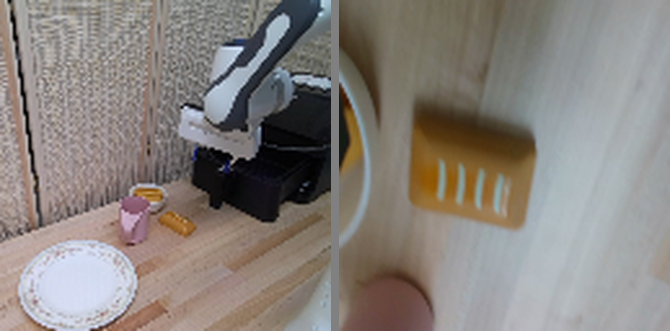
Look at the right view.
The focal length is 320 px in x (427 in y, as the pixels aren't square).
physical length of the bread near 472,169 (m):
0.087
